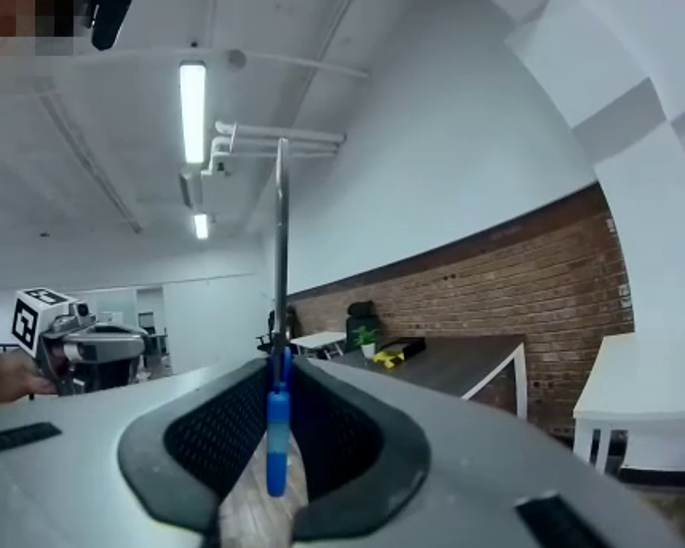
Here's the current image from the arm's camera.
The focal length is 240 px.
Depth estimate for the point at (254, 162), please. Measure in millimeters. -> 2886
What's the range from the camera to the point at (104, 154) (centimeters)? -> 176.9
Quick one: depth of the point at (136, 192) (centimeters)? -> 274.8
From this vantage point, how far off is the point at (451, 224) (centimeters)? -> 153.4
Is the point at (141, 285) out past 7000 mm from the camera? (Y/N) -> N.
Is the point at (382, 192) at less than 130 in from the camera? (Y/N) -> Y.
